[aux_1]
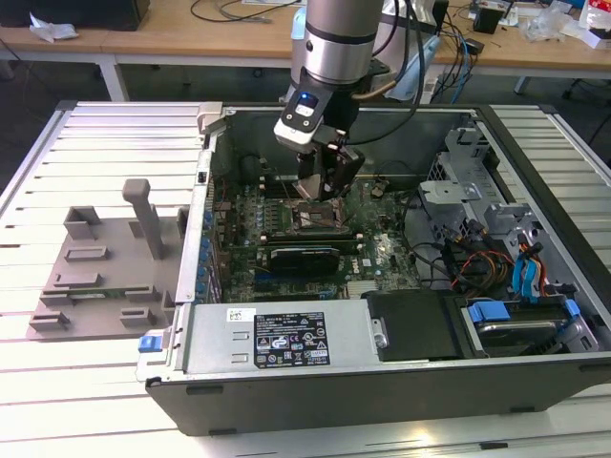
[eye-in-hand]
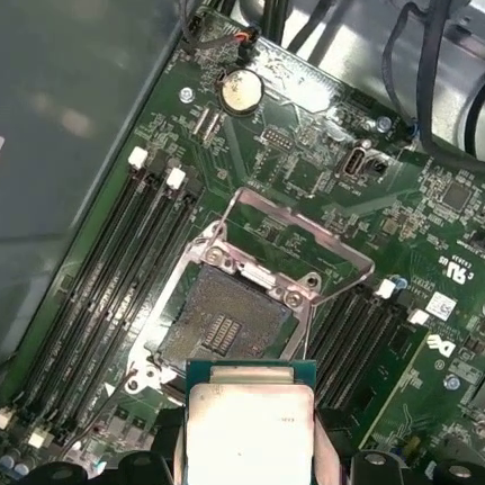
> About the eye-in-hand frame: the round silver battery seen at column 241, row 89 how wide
0.023 m
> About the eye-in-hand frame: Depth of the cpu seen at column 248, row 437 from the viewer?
0.145 m
